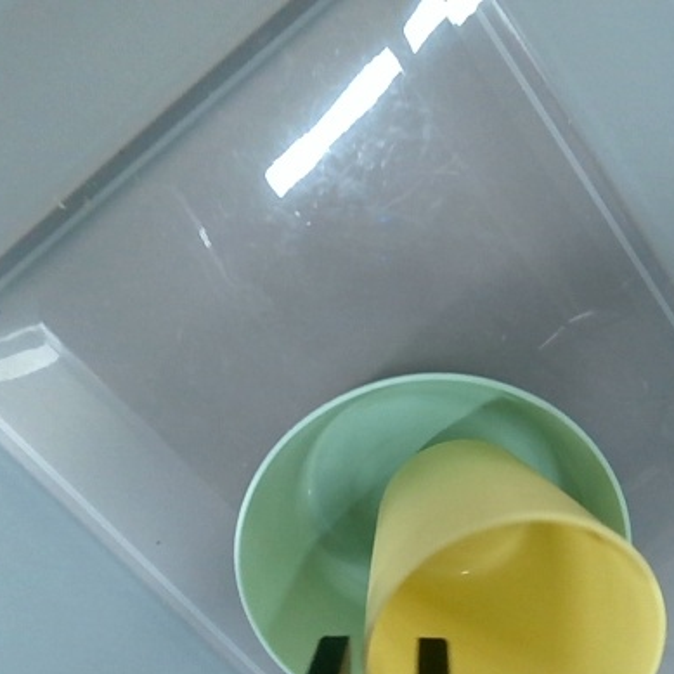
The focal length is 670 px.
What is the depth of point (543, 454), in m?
0.24
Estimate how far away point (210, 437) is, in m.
0.24
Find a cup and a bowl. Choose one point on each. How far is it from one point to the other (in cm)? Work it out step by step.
Cup: at (515, 598), depth ≈ 22.7 cm
Bowl: at (300, 522), depth ≈ 24.2 cm
Difference in the image plane ≈ 7.9 cm
Depth difference = 24.2 - 22.7 = 1.5 cm
Total distance = √(difference in the image plane² + depth difference²) = √(7.9² + 1.5²) = 8.0 cm
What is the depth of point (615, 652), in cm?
18.2
